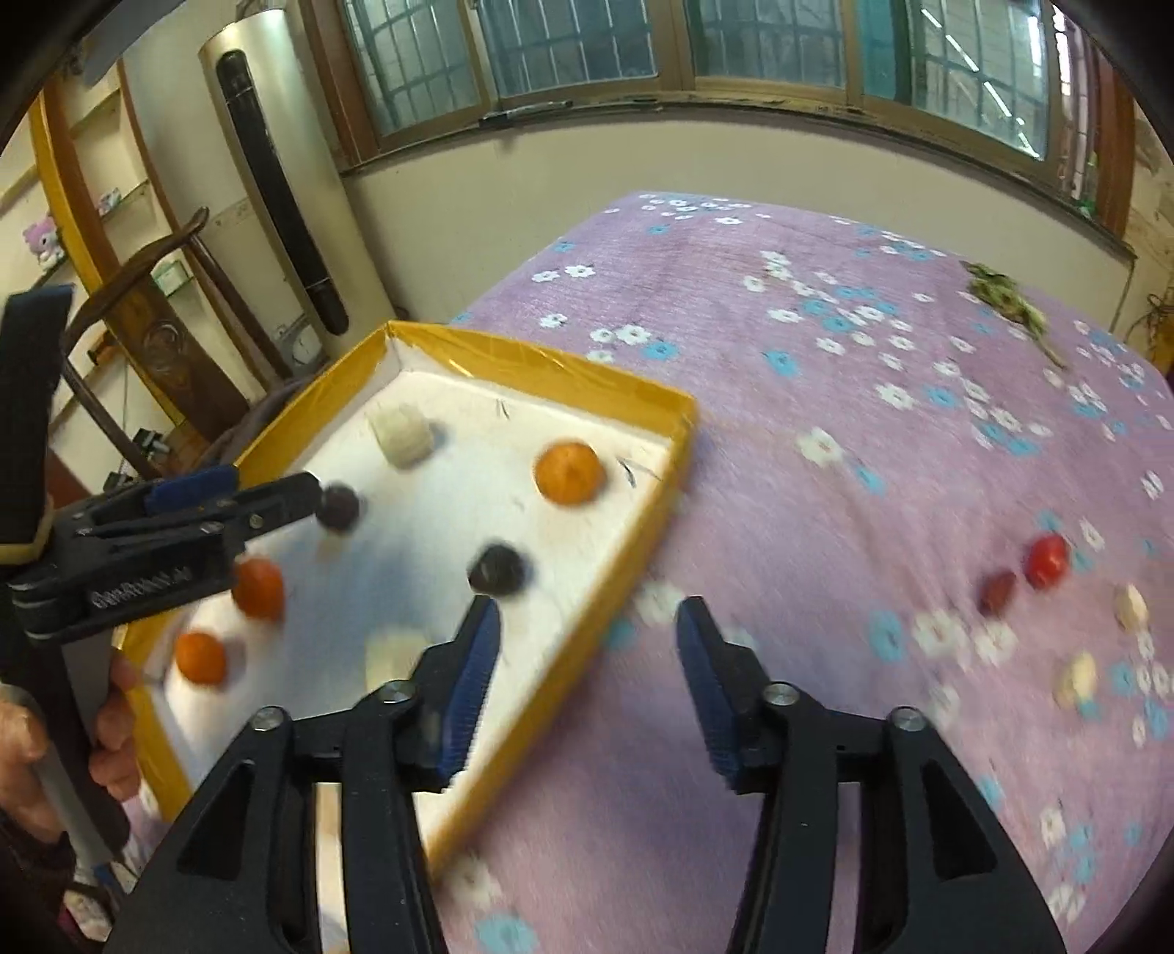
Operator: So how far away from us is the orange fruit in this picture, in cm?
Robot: 20.8 centimetres
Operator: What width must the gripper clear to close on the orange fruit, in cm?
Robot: 3.2 centimetres
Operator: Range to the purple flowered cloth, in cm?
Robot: 21.3 centimetres
